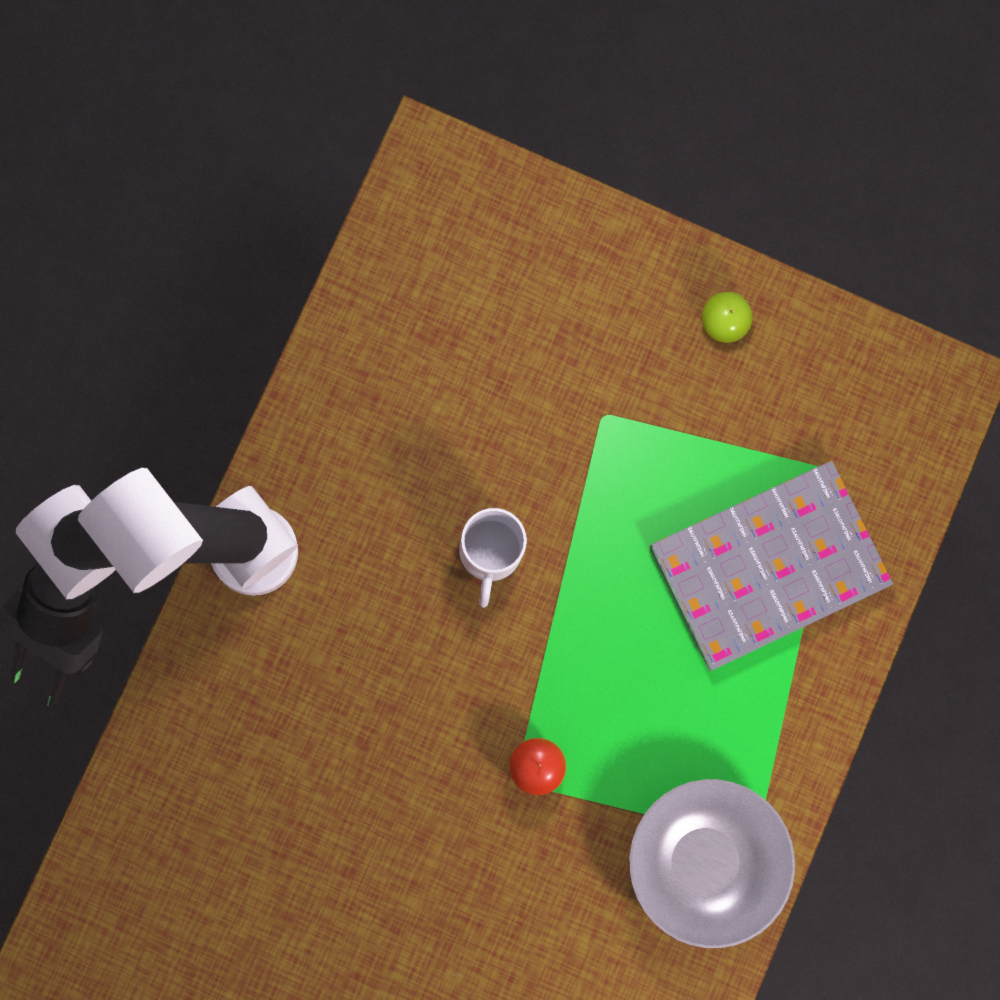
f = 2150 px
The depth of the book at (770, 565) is two hundred fifty-two centimetres.
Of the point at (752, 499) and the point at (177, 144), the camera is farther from the point at (177, 144).
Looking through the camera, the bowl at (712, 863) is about two hundred forty-eight centimetres away.
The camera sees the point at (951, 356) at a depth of two hundred sixty centimetres.
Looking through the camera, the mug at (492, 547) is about two hundred fifty-three centimetres away.
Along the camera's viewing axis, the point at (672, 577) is two hundred fifty-one centimetres out.
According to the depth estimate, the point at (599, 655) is two hundred fifty-two centimetres from the camera.
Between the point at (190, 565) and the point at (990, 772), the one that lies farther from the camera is the point at (990, 772).
